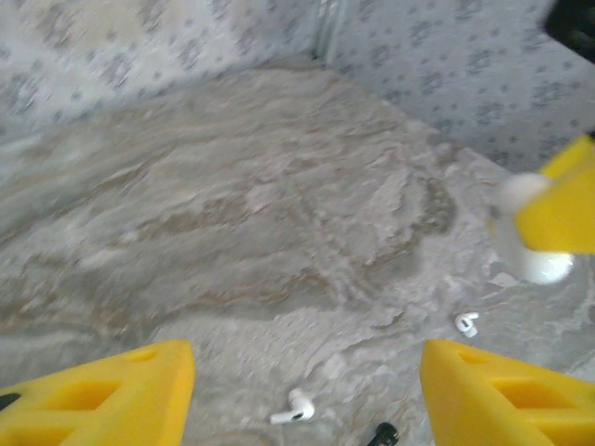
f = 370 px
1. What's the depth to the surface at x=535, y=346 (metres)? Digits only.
0.360
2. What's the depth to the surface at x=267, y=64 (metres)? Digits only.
0.652
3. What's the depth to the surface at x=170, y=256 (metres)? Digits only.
0.345
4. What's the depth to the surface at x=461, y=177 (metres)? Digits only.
0.533
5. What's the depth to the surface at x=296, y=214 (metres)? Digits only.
0.415
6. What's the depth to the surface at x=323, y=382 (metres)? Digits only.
0.295
